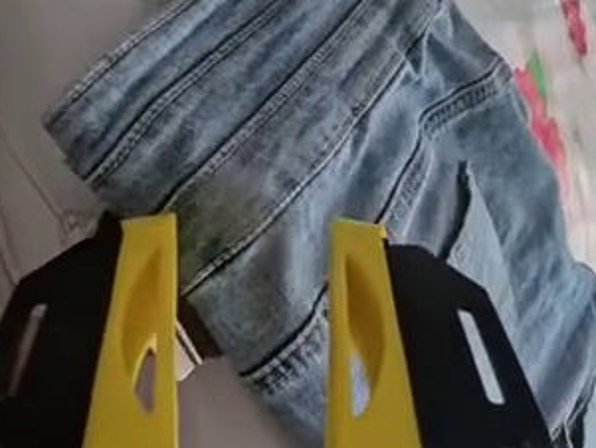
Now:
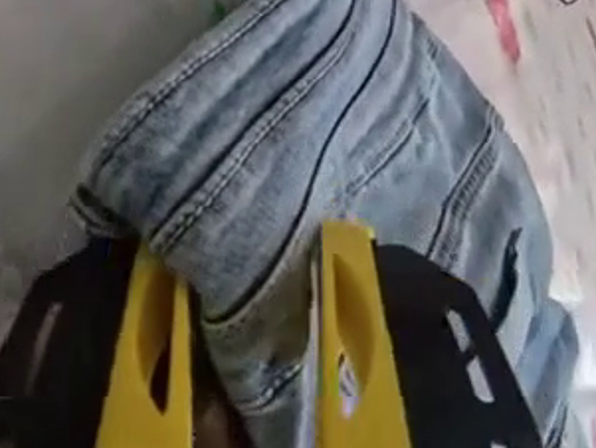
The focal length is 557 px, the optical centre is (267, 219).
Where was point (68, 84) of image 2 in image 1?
out of view
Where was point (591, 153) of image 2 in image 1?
out of view
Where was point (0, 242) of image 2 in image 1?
out of view
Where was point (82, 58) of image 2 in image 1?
out of view
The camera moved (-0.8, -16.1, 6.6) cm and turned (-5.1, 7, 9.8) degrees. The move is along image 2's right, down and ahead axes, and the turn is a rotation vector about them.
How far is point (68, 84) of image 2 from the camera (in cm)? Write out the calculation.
In image 1: out of view, so can't triangulate
Estimated depth: about 21.0 cm
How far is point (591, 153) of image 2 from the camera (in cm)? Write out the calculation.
In image 1: out of view, so can't triangulate
Estimated depth: about 97.6 cm
